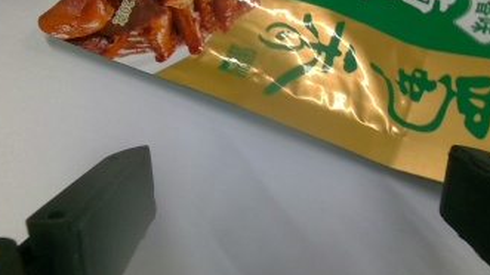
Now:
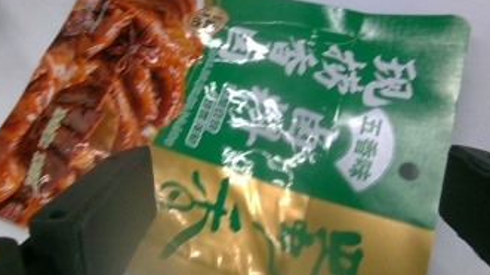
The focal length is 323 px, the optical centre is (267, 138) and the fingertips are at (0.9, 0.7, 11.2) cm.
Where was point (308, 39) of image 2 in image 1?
out of view
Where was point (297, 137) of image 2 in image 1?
out of view
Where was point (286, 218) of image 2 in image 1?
[404, 65]
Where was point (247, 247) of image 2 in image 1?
[364, 87]
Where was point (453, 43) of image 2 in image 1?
out of view
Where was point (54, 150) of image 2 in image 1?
out of view
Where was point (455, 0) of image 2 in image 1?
out of view
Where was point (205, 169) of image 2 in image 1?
[317, 12]
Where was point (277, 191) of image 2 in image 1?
[393, 41]
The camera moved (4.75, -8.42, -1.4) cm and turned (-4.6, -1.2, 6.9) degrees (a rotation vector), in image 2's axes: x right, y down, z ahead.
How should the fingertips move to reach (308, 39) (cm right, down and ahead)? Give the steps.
In image 1: out of view, so can't triangulate
Depth by eye ≈ 17.0 cm
Right of the camera = (x - centre x) · depth / focal length = (308 - 267) · 17.0 / 323 = 2.2 cm
Down from the camera = (y - centre y) · depth / focal length = (39 - 138) · 17.0 / 323 = -5.2 cm
Offset = (right, down, depth) - fingertips = (2.2, -5.2, 17.0) - (0.9, 0.7, 11.2) = (1.3, -5.9, 5.8) cm
Is that point where the fingertips would close? no
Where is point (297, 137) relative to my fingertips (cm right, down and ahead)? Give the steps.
In image 1: out of view, so can't triangulate
Depth by eye ≈ 15.3 cm
Right of the camera = (x - centre x) · depth / focal length = (297 - 267) · 15.3 / 323 = 1.4 cm
Down from the camera = (y - centre y) · depth / focal length = (137 - 138) · 15.3 / 323 = 0.0 cm
Offset = (right, down, depth) - fingertips = (1.4, 0.0, 15.3) - (0.9, 0.7, 11.2) = (0.5, -0.7, 4.1) cm
Is that point where the fingertips would close? no
